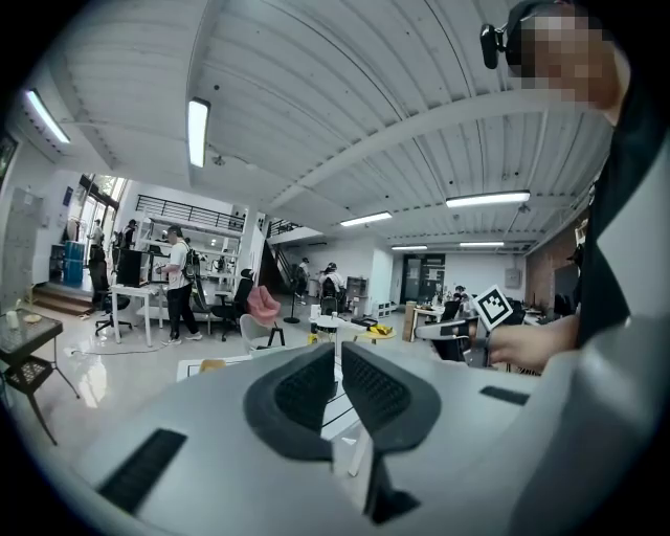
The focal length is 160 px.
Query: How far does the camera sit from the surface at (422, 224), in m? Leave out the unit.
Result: 3.90
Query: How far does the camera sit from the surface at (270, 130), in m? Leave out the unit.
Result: 1.47
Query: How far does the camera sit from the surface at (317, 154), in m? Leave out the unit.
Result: 1.91
